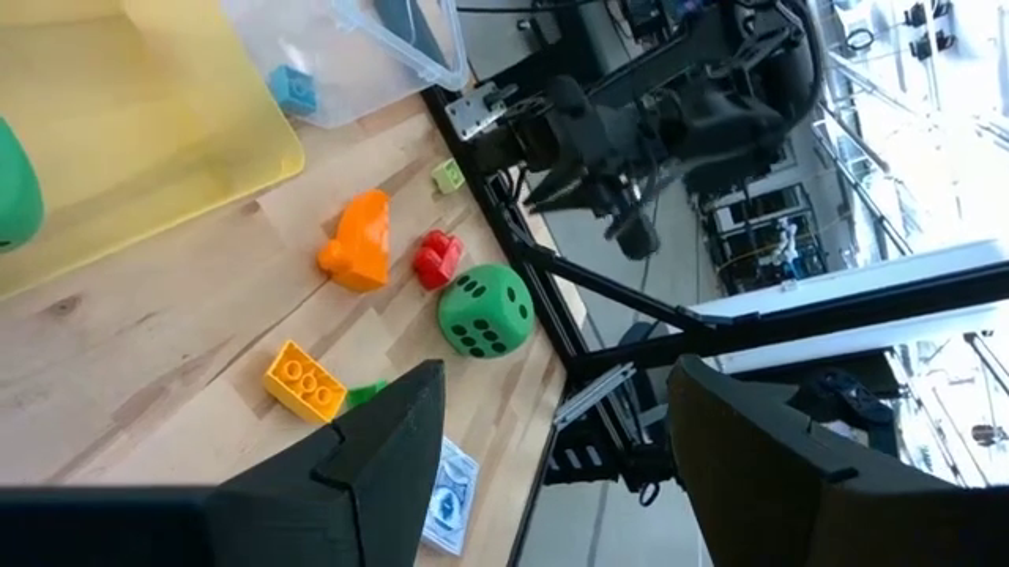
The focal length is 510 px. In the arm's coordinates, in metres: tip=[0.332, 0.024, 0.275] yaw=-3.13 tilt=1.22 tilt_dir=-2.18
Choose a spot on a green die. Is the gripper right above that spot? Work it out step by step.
Green die: at (484, 306)
Spot straight below the gripper: (24, 487)
Gap right in the picture ≈ 0.283 m
Gap up in the picture ≈ 0.207 m
Picture right, in the arm's axes = (cos(yaw), sin(yaw)) = (cos(-3.13), sin(-3.13)) = (-1.000, -0.012)
Picture up, in the arm's axes = (-sin(yaw), cos(yaw)) = (0.012, -1.000)
Move = gap right × picture right + gap up × picture up = 0.283 × (-1.000, -0.012) + 0.207 × (0.012, -1.000) = (-0.281, -0.210) m
New position = tip + move = (0.332, 0.024) + (-0.281, -0.210) = (0.051, -0.186) m
Distance to move = √((-0.281)² + (-0.210)²) = 0.351 m
Lined up (within 0.02 m)? 0.351 ≥ 0.02, so no
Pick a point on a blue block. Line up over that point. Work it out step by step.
Blue block: at (292, 85)
Spot straight below the gripper: (24, 487)
Gap right in the picture ≈ 0.049 m
Gap up in the picture ≈ 0.322 m
Picture right, in the arm's axes = (cos(yaw), sin(yaw)) = (cos(-3.13), sin(-3.13)) = (-1.000, -0.012)
Picture up, in the arm's axes = (-sin(yaw), cos(yaw)) = (0.012, -1.000)
Move = gap right × picture right + gap up × picture up = 0.049 × (-1.000, -0.012) + 0.322 × (0.012, -1.000) = (-0.045, -0.323) m
New position = tip + move = (0.332, 0.024) + (-0.045, -0.323) = (0.287, -0.299) m
Distance to move = √((-0.045)² + (-0.323)²) = 0.326 m
Already lined up (within 0.02 m)? 0.326 ≥ 0.02, so no
